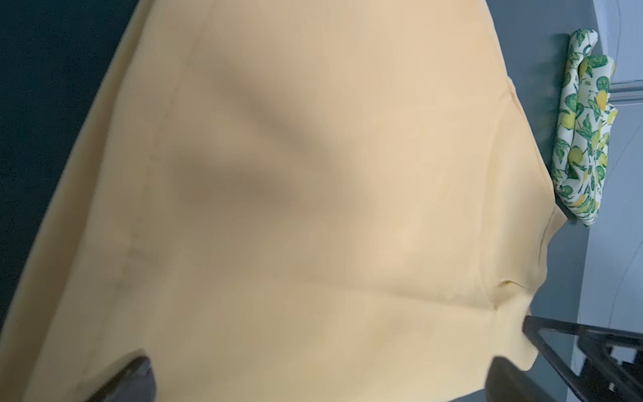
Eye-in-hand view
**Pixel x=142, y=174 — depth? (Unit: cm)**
8.6 cm.

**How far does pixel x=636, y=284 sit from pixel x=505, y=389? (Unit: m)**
0.697 m.

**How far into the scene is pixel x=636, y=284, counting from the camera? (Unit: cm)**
58.5 cm.

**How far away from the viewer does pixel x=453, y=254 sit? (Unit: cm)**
20.5 cm.

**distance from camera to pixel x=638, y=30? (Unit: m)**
0.533 m.

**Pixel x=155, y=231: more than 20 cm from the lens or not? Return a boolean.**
False

